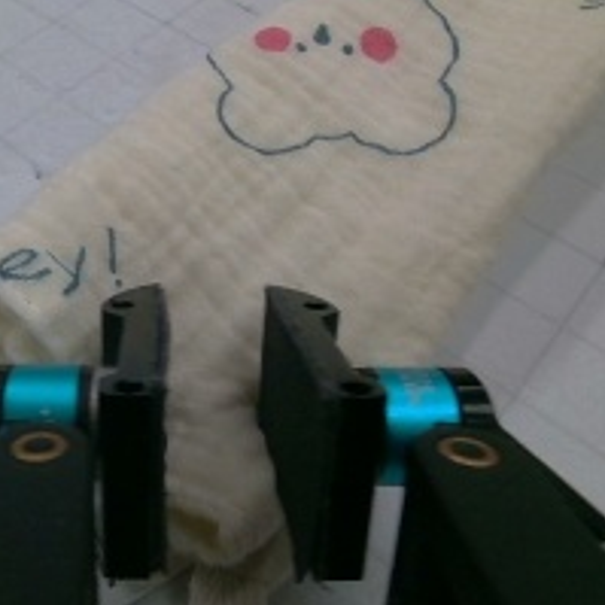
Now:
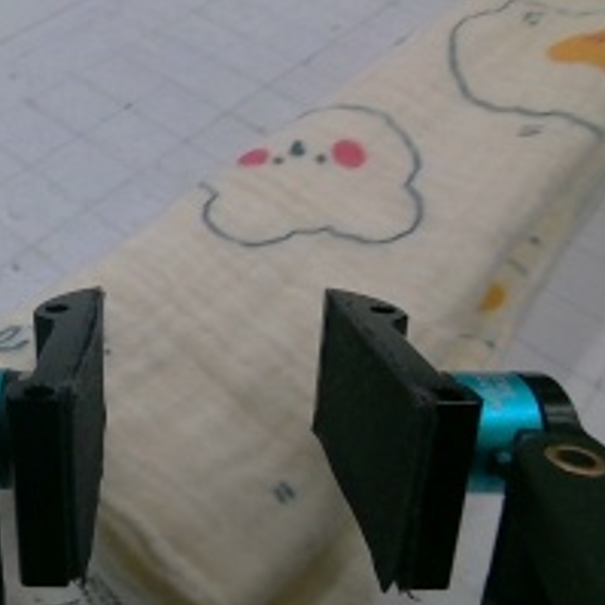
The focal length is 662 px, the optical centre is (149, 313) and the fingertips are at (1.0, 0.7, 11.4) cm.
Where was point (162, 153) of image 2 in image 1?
[141, 37]
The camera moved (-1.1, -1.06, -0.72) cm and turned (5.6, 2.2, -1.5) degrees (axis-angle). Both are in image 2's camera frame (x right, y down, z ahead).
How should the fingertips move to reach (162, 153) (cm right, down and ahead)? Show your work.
Same point in image 1: (141, 37)
Lens distortion: small
With the camera's turn undone = (141, 37) rotated by (-5.6, -2.2, 1.5) degrees = (122, 110)
Shift in y = 110 − 153 = -43 px
Pixels from centre = 110 − 313 = -203 px
Depth = (focal length × move down − pixels from centre × move ahead) / shift = (662 × (-1.06) − (-203) × (-0.72)) / (-43) = (-701.72 − 146.16) / (-43) = -847.88 / (-43) = 19.7 cm
Right of the camera = (x − centre x) × depth / focal length = (162 − 149) × 19.7 / 662 = 0.4 cm
Down from the camera = (y − centre y) × depth / focal length = (153 − 313) × 19.7 / 662 = -4.8 cm
Offset = (right, down, depth) − fingertips = (0.4, -4.8, 19.7) − (1.0, 0.7, 11.4) = (-0.6, -5.5, 8.3) cm
Between the fingers? no
